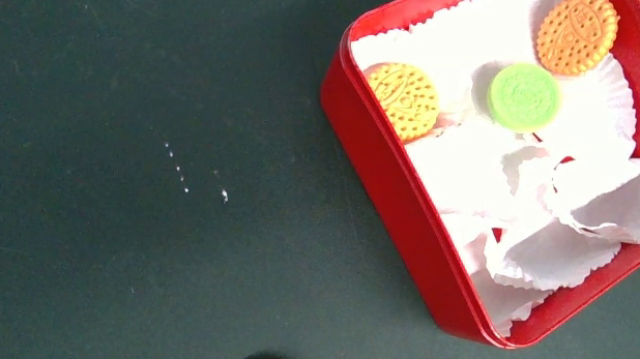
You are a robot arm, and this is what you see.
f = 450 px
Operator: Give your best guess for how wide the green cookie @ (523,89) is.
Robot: 0.043 m
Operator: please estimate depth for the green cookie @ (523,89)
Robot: 0.269 m
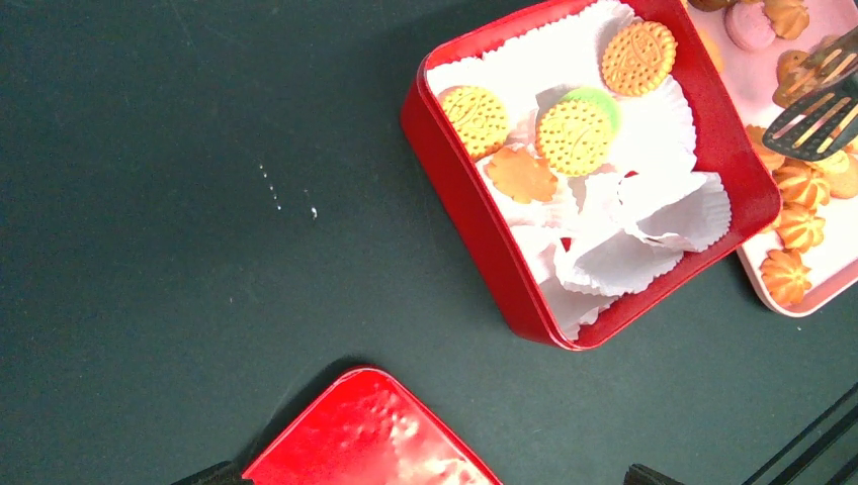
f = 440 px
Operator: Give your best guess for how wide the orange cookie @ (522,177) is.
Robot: 0.028 m
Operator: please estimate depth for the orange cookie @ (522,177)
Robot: 0.273 m
